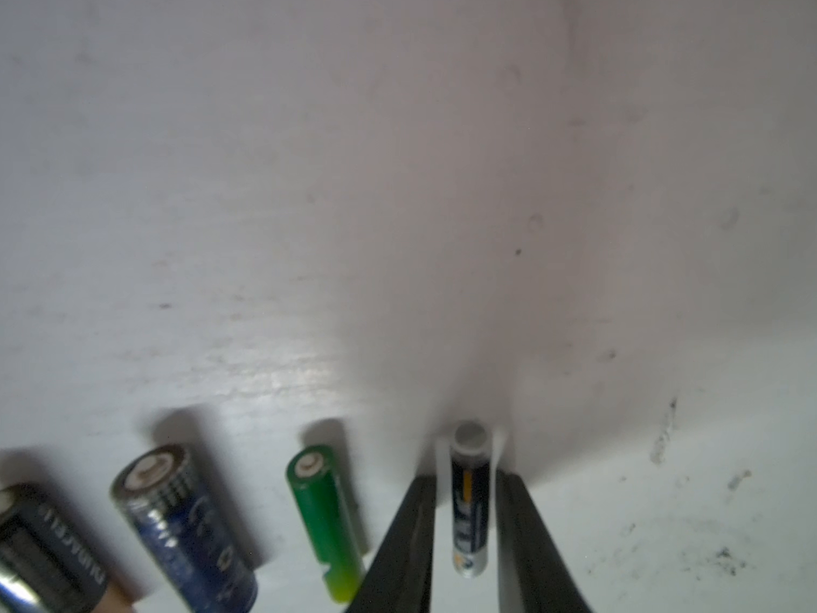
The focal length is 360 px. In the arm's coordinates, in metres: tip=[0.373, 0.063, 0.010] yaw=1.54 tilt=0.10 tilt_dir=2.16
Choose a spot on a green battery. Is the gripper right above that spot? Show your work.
Green battery: pixel (326, 525)
Spot straight below the gripper: (462, 494)
Offset right in the image ~ -0.032 m
Offset up in the image ~ 0.005 m (measured in the arm's xy plane; from this camera angle, the point appears below the landing spot)
Image right, in the arm's axes = (cos(yaw), sin(yaw)) = (cos(1.54), sin(1.54)) = (0.031, 1.000)
Image up, in the arm's axes = (-sin(yaw), cos(yaw)) = (-1.000, 0.031)
Move = offset right * image right + offset up * image up = -0.032 * (0.031, 1.000) + 0.005 * (-1.000, 0.031) = (-0.006, -0.032) m
Target = tip + move = (0.373, 0.063) + (-0.006, -0.032) = (0.367, 0.031) m
Distance to move = sqrt((-0.006)**2 + (-0.032)**2) = 0.033 m
Lined up (within 0.02 m)? 0.033 >= 0.02, so no
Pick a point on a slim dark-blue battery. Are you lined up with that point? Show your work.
Slim dark-blue battery: pixel (469, 503)
Spot straight below the gripper: (462, 494)
Offset right in the image ~ 0.001 m
Offset up in the image ~ 0.008 m (measured in the arm's xy plane; from this camera angle, the point appears below the landing spot)
Image right, in the arm's axes = (cos(yaw), sin(yaw)) = (cos(1.54), sin(1.54)) = (0.031, 1.000)
Image up, in the arm's axes = (-sin(yaw), cos(yaw)) = (-1.000, 0.031)
Move = offset right * image right + offset up * image up = 0.001 * (0.031, 1.000) + 0.008 * (-1.000, 0.031) = (-0.008, 0.001) m
Target = tip + move = (0.373, 0.063) + (-0.008, 0.001) = (0.365, 0.064) m
Distance to move = sqrt((-0.008)**2 + 0.001**2) = 0.008 m
Lined up (within 0.02 m)? 0.008 < 0.02, so yes
